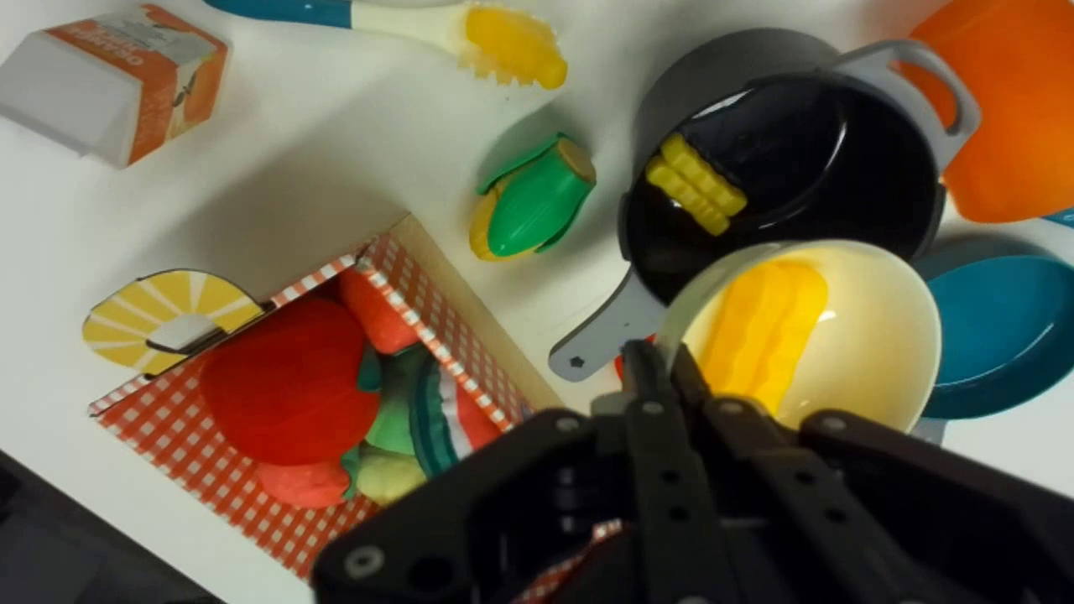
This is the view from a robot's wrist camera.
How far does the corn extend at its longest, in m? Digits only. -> 0.077
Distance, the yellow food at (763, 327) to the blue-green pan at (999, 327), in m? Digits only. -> 0.281
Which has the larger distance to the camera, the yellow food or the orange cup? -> orange cup
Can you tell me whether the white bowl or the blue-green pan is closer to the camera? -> white bowl
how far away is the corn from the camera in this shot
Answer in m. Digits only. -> 0.290
